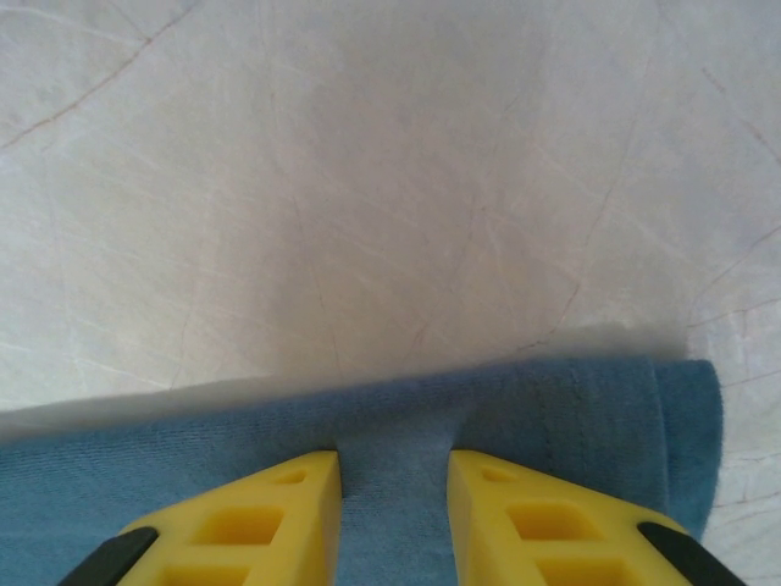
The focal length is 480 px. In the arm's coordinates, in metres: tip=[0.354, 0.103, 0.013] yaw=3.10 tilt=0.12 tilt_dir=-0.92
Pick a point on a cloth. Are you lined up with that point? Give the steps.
Cloth: at (627, 427)
Going straight down, the gripper lands at: (392, 475)
Offset right in the picture ≈ 0.040 m
Offset up in the picture ≈ 0.015 m
Picture right, in the arm's axes = (cos(yaw), sin(yaw)) = (cos(3.10), sin(3.10)) = (-0.999, 0.042)
Picture up, in the arm's axes = (-sin(yaw), cos(yaw)) = (-0.042, -0.999)
Move = offset right × picture right + offset up × picture up = 0.040 × (-0.999, 0.042) + 0.015 × (-0.042, -0.999) = (-0.041, -0.013) m
New position = tip + move = (0.354, 0.103) + (-0.041, -0.013) = (0.313, 0.090) m
Distance to move = √((-0.041)² + (-0.013)²) = 0.043 m
Lined up (within 0.02 m)? 0.043 ≥ 0.02, so no
